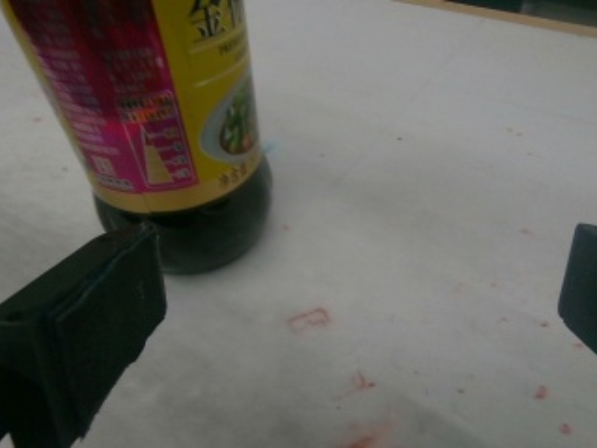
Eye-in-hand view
Which object lies further away from the lens, pixel (23, 238) or pixel (476, 98)? Reply in plain English. Ranking pixel (23, 238) and pixel (476, 98) by depth, the farther comes out as pixel (476, 98).
Distance between pixel (551, 280) and pixel (325, 126) please
Reply in plain English. Measured point to point, pixel (551, 280) and pixel (325, 126) are 13.9 cm apart.
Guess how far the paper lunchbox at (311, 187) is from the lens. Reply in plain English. I can't see the paper lunchbox here.
Is pixel (312, 196) located more distant from the camera compared to the bottle at (161, 122)? Write 1 for yes and 0 for no. 1
